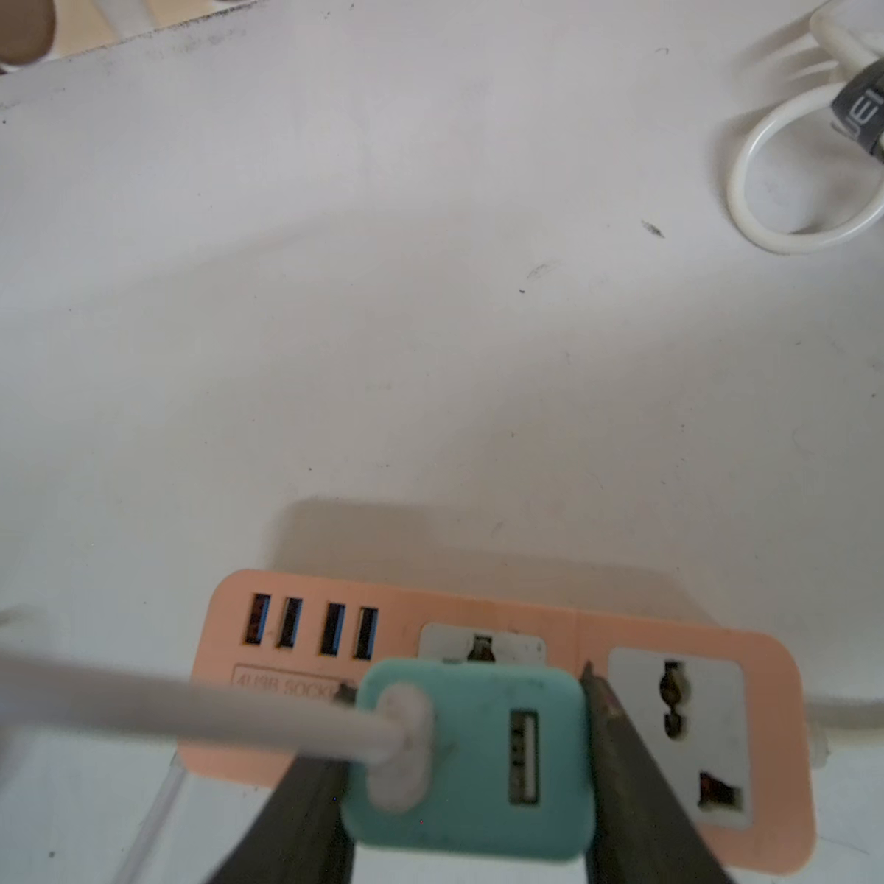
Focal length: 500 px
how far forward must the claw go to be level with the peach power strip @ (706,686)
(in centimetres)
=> ~2.5 cm
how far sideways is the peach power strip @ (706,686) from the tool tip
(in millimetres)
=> 63 mm right
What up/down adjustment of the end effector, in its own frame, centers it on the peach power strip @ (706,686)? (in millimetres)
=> 24 mm down
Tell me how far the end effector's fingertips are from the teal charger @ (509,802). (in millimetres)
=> ~23 mm
